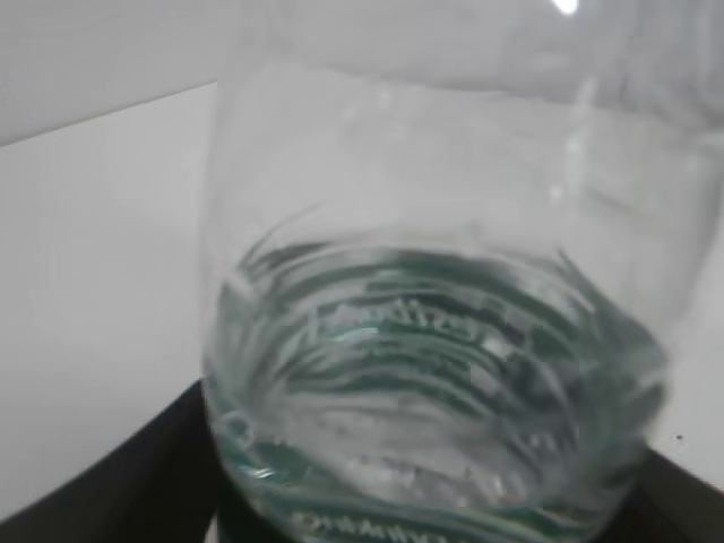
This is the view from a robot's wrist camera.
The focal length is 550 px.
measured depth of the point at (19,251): 255 mm
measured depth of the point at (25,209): 291 mm
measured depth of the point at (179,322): 220 mm
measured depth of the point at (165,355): 203 mm
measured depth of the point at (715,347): 232 mm
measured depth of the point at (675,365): 220 mm
